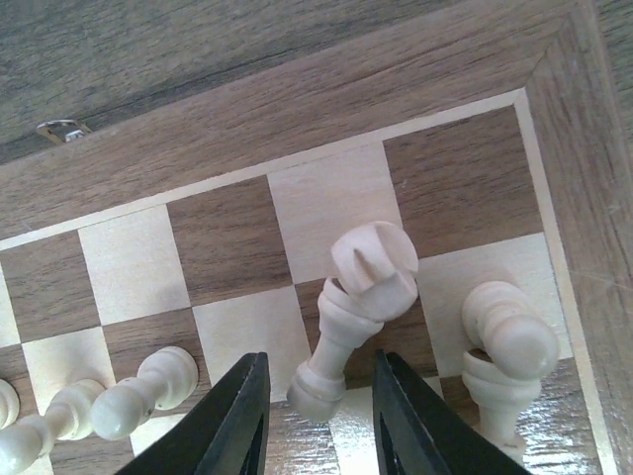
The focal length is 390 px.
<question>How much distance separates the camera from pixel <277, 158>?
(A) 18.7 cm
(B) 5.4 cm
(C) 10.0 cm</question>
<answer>(C) 10.0 cm</answer>
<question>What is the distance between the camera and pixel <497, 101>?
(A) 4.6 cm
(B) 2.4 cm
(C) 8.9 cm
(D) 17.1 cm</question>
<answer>(C) 8.9 cm</answer>
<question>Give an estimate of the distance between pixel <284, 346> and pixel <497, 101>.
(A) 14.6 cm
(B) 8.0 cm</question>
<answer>(B) 8.0 cm</answer>
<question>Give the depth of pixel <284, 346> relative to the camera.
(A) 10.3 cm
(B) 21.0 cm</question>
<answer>(A) 10.3 cm</answer>
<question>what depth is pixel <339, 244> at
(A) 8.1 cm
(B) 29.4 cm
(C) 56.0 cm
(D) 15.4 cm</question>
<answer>(A) 8.1 cm</answer>
